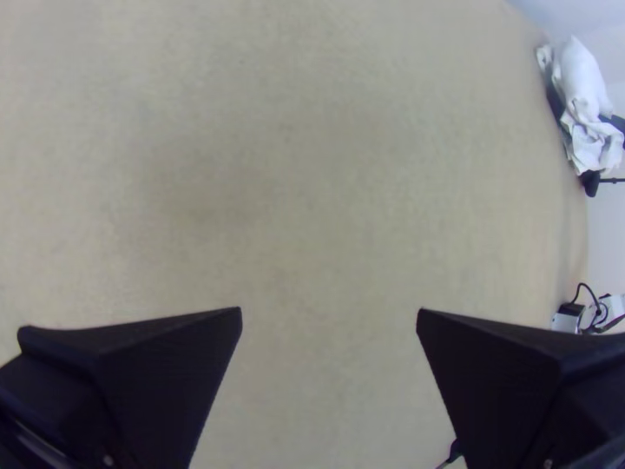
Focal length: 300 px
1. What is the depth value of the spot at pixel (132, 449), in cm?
4.3
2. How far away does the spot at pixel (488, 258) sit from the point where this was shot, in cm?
31.3
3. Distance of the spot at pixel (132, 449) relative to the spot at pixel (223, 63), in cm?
22.3
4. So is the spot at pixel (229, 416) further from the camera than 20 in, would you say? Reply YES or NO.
NO
